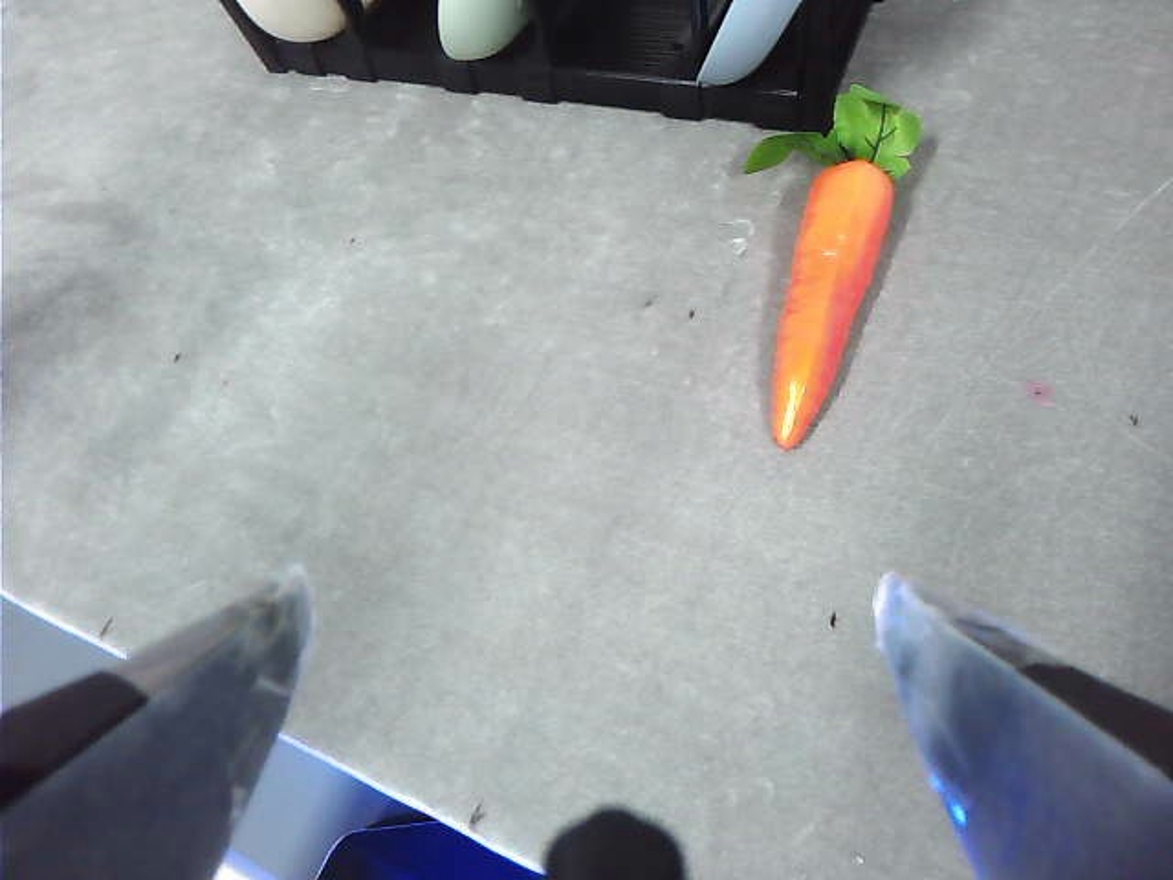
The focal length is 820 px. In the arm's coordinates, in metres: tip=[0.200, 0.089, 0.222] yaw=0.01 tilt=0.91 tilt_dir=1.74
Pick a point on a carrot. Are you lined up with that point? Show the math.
Carrot: pixel (829, 296)
Where the gripper would land, going straight down: (706, 784)
Gap right in the image: about 0.069 m
Gap up in the image: about 0.195 m
Image right, in the arm's axes = (cos(yaw), sin(yaw)) = (cos(0.01), sin(0.01)) = (1.000, 0.010)
Image up, in the arm's axes = (-sin(yaw), cos(yaw)) = (-0.010, 1.000)
Move = gap right * image right + gap up * image up = 0.069 * (1.000, 0.010) + 0.195 * (-0.010, 1.000) = (0.067, 0.196) m
Target = tip + move = (0.200, 0.089) + (0.067, 0.196) = (0.267, 0.285) m
Distance to move = sqrt(0.067^2 + 0.196^2) = 0.207 m
Lined up (within 0.02 m)? 0.207 >= 0.02, so no
